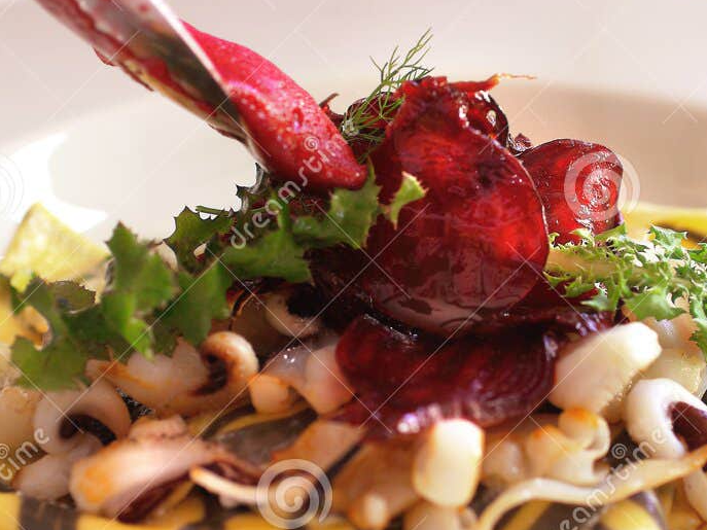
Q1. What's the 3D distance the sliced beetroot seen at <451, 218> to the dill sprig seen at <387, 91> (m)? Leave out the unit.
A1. 0.047

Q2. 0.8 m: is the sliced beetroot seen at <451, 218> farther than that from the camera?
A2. No

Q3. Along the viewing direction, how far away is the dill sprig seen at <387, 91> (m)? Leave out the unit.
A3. 0.413

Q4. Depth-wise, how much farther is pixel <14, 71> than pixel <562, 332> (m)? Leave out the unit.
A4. 0.095

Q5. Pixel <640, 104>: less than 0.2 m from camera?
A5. No

